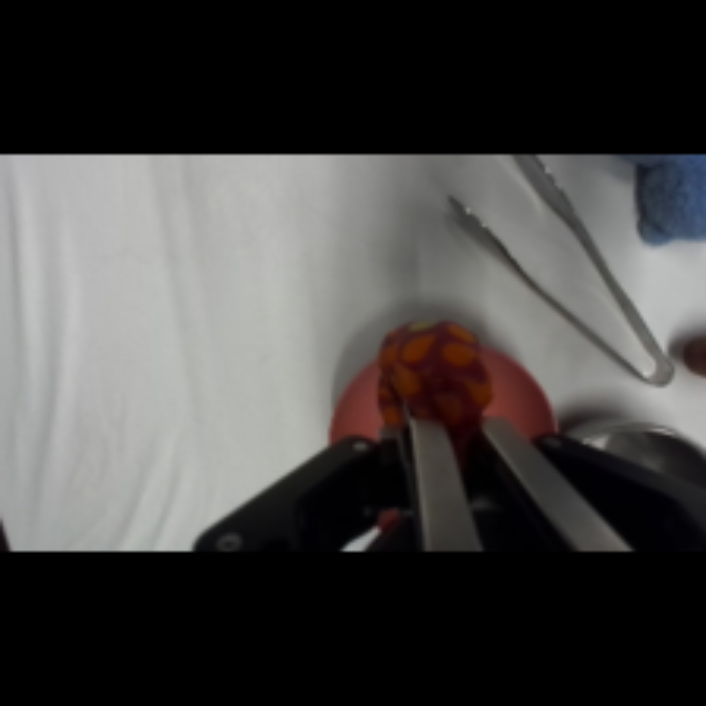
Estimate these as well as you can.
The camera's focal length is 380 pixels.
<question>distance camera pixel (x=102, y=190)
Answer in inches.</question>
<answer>13.1 in</answer>
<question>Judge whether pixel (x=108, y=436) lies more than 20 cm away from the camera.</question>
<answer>Yes</answer>
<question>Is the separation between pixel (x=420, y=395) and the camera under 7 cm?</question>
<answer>No</answer>
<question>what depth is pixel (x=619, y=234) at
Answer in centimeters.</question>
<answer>30.4 cm</answer>
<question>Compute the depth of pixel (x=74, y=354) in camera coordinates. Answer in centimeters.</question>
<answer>36.8 cm</answer>
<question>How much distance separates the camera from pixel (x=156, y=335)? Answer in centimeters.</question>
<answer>35.7 cm</answer>
